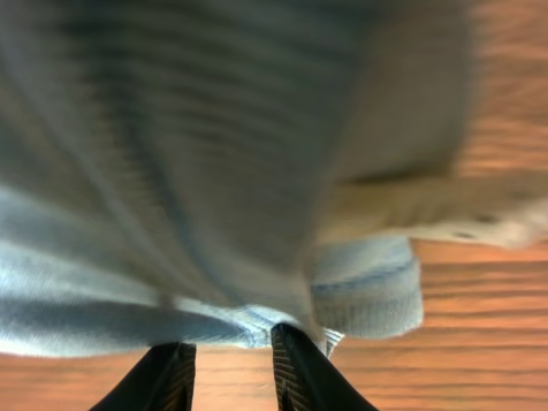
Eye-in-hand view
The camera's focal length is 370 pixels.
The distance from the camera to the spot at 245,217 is 3in.
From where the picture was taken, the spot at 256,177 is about 3in away.
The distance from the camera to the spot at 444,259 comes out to 4in.
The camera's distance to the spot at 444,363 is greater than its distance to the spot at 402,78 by 2in.
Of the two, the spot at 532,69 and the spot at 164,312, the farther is the spot at 164,312.
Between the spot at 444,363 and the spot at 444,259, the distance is 2in.
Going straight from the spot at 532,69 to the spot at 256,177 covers 2in.
